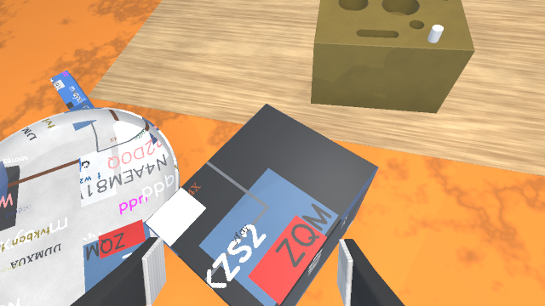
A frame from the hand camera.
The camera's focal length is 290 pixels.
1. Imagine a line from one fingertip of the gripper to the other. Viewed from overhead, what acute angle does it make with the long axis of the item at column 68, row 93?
48°
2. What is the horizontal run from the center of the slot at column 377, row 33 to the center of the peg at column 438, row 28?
1.8 inches
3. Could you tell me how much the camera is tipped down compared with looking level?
58°
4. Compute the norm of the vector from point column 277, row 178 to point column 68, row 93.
11.9 inches
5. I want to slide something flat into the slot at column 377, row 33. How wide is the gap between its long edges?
0.4 inches
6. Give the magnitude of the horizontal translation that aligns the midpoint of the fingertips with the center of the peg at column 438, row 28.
9.2 inches
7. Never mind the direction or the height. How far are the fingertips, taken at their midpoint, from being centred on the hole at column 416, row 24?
9.7 inches
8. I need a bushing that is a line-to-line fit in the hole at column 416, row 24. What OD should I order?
0.5 inches
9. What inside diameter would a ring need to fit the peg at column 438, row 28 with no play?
0.3 inches
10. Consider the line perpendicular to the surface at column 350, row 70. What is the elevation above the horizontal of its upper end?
0°
